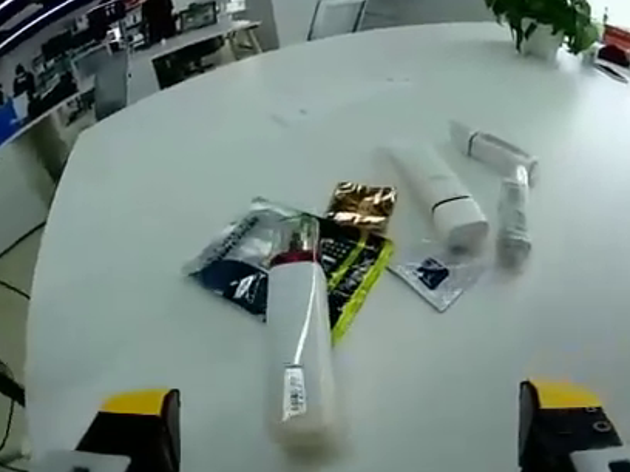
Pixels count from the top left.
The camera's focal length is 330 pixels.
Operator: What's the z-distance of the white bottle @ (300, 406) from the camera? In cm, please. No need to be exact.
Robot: 16 centimeters.
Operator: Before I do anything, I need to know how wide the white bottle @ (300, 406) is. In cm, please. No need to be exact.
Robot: 4 centimeters.
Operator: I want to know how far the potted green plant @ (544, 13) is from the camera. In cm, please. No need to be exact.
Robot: 63 centimeters.
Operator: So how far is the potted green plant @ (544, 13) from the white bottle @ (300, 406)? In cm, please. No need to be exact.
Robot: 105 centimeters.
